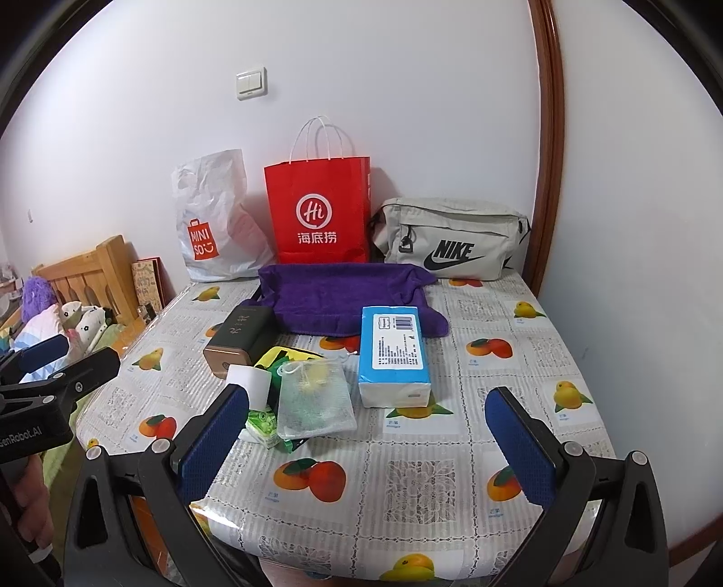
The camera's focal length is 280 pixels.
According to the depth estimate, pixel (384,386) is 13.0 inches from the camera.
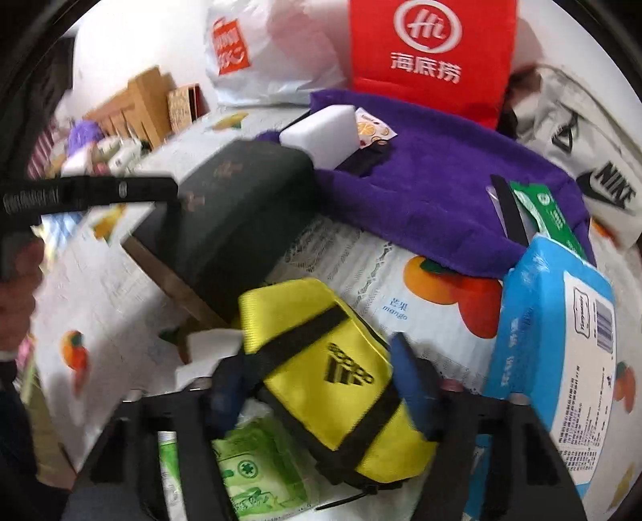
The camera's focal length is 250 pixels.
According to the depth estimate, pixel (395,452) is 2.9 inches from the camera.
